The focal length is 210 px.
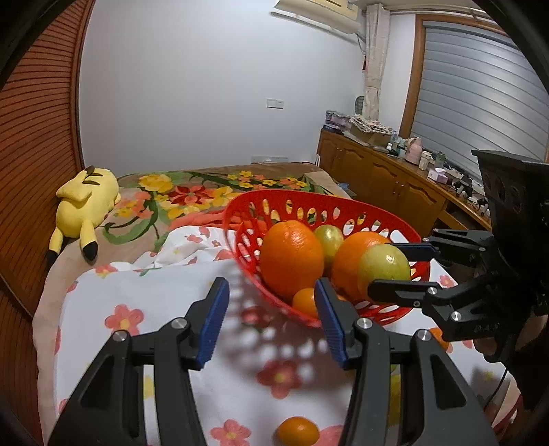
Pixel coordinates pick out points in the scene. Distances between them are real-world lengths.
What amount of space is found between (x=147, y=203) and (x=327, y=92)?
80.61 inches

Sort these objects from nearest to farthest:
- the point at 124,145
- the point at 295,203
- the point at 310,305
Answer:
1. the point at 310,305
2. the point at 295,203
3. the point at 124,145

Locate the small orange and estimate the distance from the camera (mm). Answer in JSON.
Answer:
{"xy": [304, 301], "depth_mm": 197}

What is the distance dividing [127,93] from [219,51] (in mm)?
866

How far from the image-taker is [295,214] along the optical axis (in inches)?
12.73

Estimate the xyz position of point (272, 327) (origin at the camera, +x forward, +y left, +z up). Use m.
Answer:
(0.221, 0.001, -0.114)

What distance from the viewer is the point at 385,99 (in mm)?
1647

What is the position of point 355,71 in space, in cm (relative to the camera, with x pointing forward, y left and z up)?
(178.6, -94.6, 177.9)

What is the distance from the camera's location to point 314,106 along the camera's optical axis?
1946 mm

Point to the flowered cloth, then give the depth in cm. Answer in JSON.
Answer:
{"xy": [137, 295], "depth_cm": 21.6}

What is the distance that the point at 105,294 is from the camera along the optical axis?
0.20 meters

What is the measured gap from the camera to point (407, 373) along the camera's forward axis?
0.06 m

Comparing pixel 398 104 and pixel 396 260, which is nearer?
pixel 396 260

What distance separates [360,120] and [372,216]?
1.69 meters

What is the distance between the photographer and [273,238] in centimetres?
23.2

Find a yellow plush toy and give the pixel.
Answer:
[86, 202]

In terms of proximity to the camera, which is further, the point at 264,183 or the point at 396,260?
the point at 264,183

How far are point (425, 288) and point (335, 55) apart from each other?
8.076 ft

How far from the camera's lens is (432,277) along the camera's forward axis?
32.3 centimetres

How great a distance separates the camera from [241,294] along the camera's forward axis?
0.830 feet
